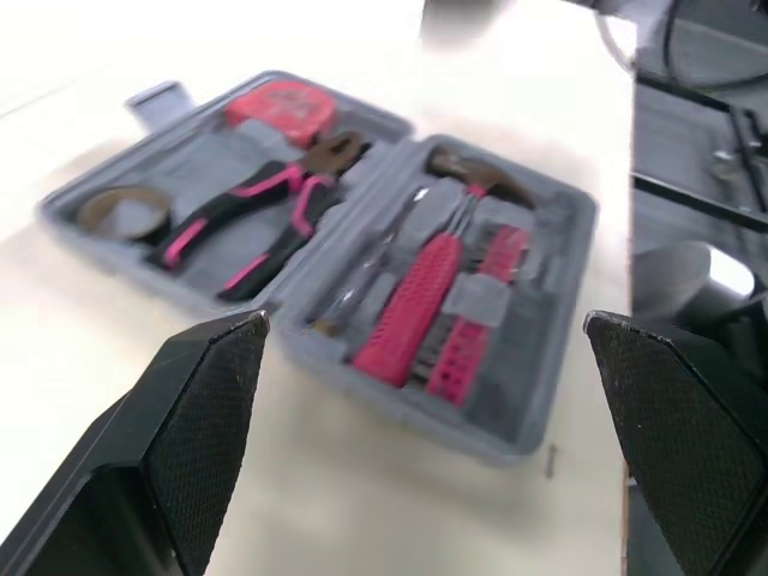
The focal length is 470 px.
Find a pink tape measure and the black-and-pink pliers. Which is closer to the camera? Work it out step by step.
Pink tape measure: pixel (281, 106), depth ≈ 30.7 cm
Black-and-pink pliers: pixel (310, 209), depth ≈ 25.1 cm
Comparison: 25.1 < 30.7
Closer to the camera: black-and-pink pliers
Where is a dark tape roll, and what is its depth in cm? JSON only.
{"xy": [124, 210], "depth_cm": 23.6}
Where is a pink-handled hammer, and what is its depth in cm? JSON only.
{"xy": [414, 306], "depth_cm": 22.1}
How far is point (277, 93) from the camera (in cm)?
31.6
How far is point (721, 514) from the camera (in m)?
0.062
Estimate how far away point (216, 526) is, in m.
0.073
